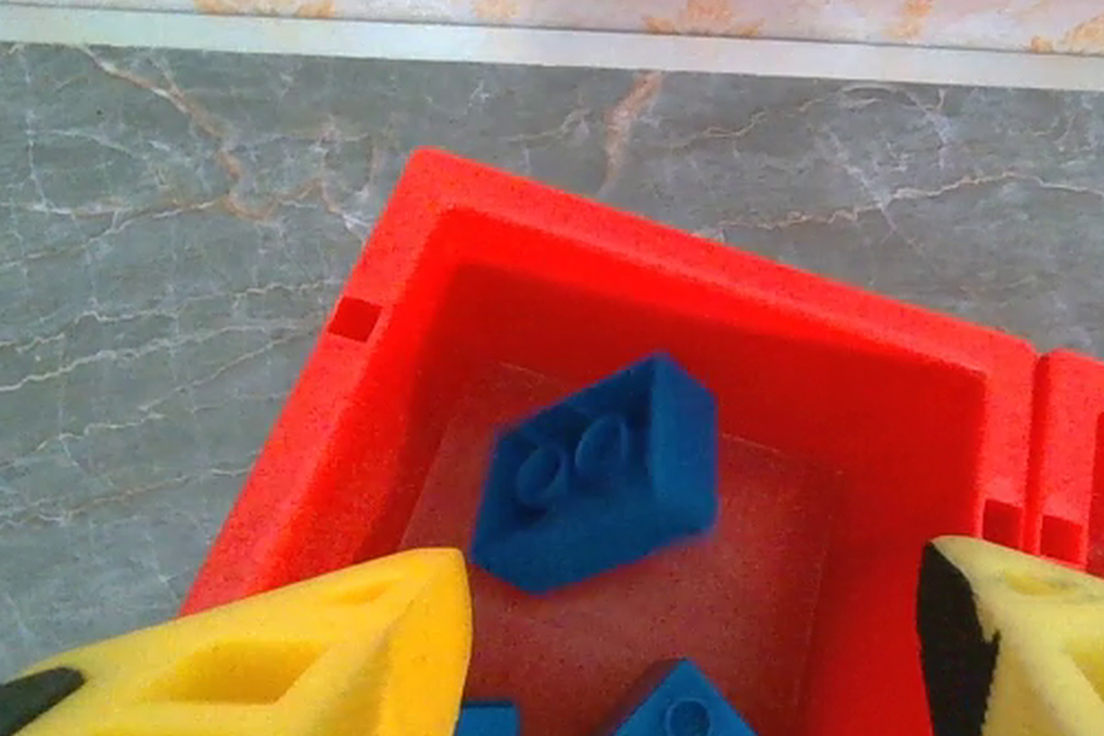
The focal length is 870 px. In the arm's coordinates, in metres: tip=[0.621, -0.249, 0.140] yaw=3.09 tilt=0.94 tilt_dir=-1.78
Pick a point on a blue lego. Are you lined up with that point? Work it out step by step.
Blue lego: at (607, 474)
Where the gripper would land if lowered vertically: (591, 647)
Error right in the picture ≈ -0.001 m
Error up in the picture ≈ 0.028 m
Picture right, in the arm's axes = (cos(yaw), sin(yaw)) = (cos(3.09), sin(3.09)) = (-0.999, 0.052)
Picture up, in the arm's axes = (-sin(yaw), cos(yaw)) = (-0.052, -0.999)
Move = error right × picture right + error up × picture up = -0.001 × (-0.999, 0.052) + 0.028 × (-0.052, -0.999) = (0.000, -0.028) m
Goal = tip + move = (0.621, -0.249) + (0.000, -0.028) = (0.621, -0.277) m
Length of the move = √(0.000² + (-0.028)²) = 0.028 m
Lined up (within 0.02 m)? 0.028 ≥ 0.02, so no
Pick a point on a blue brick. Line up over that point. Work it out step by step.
Blue brick: at (490, 726)
Where the gripper would land if lowered vertically: (591, 647)
Error right in the picture ≈ -0.020 m
Error up in the picture ≈ -0.015 m
Picture right, in the arm's axes = (cos(yaw), sin(yaw)) = (cos(3.09), sin(3.09)) = (-0.999, 0.052)
Picture up, in the arm's axes = (-sin(yaw), cos(yaw)) = (-0.052, -0.999)
Move = error right × picture right + error up × picture up = -0.020 × (-0.999, 0.052) + (-0.015) × (-0.052, -0.999) = (0.021, 0.014) m
Goal = tip + move = (0.621, -0.249) + (0.021, 0.014) = (0.642, -0.235) m
Length of the move = √(0.021² + 0.014²) = 0.025 m
Already lined up (within 0.02 m)? 0.025 ≥ 0.02, so no
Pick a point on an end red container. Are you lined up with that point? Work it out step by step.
End red container: at (875, 417)
Where the gripper would land if lowered vertically: (591, 647)
Error right in the picture ≈ 0.053 m
Error up in the picture ≈ 0.041 m
Picture right, in the arm's axes = (cos(yaw), sin(yaw)) = (cos(3.09), sin(3.09)) = (-0.999, 0.052)
Picture up, in the arm's axes = (-sin(yaw), cos(yaw)) = (-0.052, -0.999)
Move = error right × picture right + error up × picture up = 0.053 × (-0.999, 0.052) + 0.041 × (-0.052, -0.999) = (-0.055, -0.038) m
Goal = tip + move = (0.621, -0.249) + (-0.055, -0.038) = (0.566, -0.287) m
Length of the move = √((-0.055)² + (-0.038)²) = 0.067 m
Lined up (within 0.02 m)? 0.067 ≥ 0.02, so no
